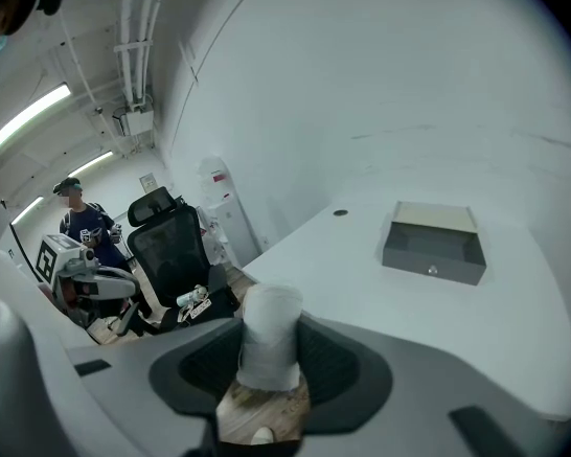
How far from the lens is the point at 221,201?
1537mm

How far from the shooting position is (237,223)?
162.9cm

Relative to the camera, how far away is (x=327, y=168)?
0.784m

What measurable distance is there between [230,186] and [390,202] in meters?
1.420

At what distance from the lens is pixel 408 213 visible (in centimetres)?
42.0

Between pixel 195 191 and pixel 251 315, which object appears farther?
pixel 195 191

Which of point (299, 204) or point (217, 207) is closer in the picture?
point (299, 204)

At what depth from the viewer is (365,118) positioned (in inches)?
21.51

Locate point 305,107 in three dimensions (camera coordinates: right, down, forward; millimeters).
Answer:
(110, -601, 690)

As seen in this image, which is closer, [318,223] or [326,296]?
[326,296]

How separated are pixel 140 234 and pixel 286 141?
3.497 feet

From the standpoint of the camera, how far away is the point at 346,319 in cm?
27.2

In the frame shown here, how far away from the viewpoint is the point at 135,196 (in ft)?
11.660

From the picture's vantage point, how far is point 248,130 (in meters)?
1.038

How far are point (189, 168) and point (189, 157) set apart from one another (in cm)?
25.9

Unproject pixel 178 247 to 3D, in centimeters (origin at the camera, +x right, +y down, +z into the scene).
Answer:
(-66.3, 10.9, 84.8)

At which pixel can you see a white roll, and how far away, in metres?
[271, 332], 0.090 metres

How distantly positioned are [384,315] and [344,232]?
1.103ft
